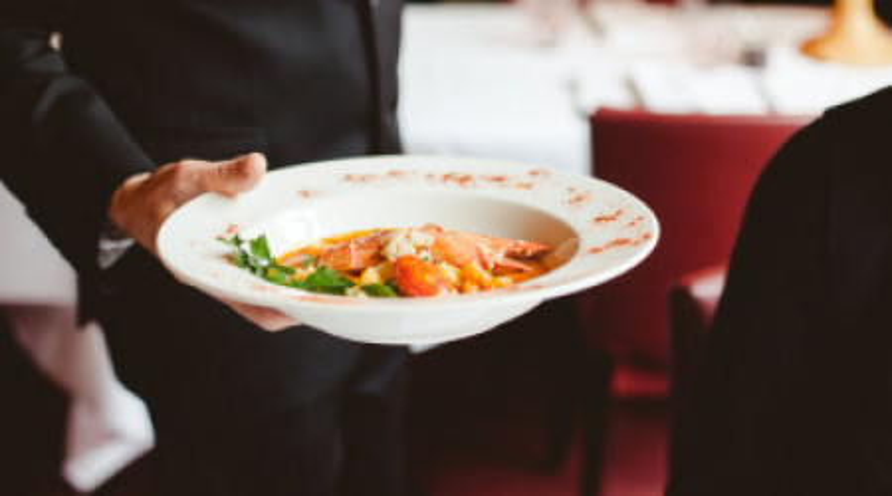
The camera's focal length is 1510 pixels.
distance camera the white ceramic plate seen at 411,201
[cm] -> around 93.1 cm
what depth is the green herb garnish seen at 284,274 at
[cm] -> around 83.7 cm
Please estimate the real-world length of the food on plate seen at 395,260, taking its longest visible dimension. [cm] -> around 17.7 cm
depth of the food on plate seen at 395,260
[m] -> around 0.840 m
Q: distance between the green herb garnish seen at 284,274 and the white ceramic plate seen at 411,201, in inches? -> around 4.9 in
